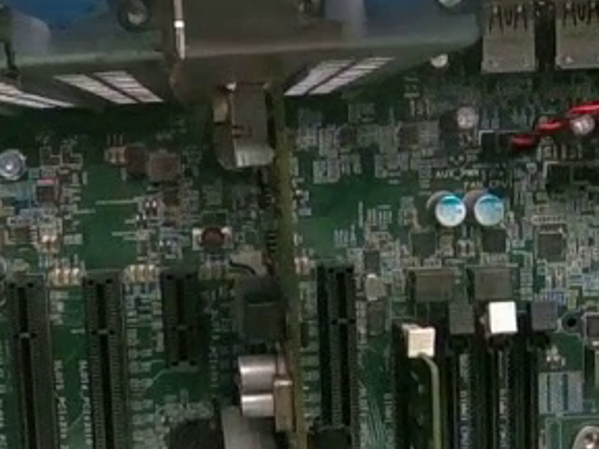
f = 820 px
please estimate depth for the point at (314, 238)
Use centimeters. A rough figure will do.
22
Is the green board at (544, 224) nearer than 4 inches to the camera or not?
No.
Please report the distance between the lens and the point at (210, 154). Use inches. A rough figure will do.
8
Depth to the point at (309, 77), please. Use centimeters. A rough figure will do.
15
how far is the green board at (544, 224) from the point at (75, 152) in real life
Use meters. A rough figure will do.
0.13
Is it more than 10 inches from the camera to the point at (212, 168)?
No.
